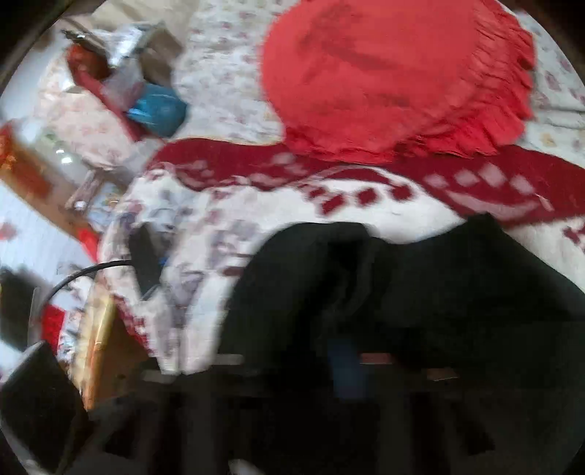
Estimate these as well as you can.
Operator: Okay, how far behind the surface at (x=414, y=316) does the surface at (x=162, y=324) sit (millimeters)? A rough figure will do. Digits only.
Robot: 174
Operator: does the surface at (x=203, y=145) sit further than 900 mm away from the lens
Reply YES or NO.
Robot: NO
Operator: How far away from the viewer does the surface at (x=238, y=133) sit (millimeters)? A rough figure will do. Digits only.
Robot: 480
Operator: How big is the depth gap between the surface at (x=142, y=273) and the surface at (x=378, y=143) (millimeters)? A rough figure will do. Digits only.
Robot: 162
